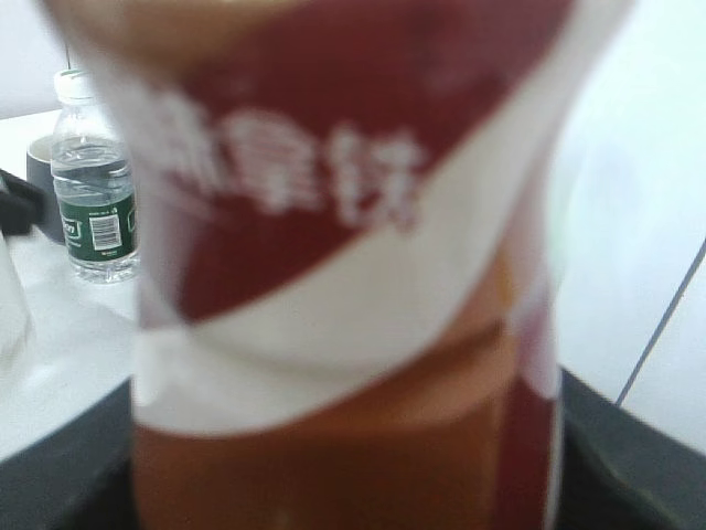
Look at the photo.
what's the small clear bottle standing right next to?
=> it's next to a dark grey round object that's partly hidden behind it.
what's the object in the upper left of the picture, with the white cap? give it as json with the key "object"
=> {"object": "clear plastic water bottle"}
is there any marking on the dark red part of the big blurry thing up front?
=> yes, it has white chinese characters printed across it.
Looking at this photo, what's the depth of the green label seen at (104, 230)? In mm, please. Answer in JSON.
=> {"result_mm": 406}
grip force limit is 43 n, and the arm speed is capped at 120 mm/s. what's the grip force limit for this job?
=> 43 n
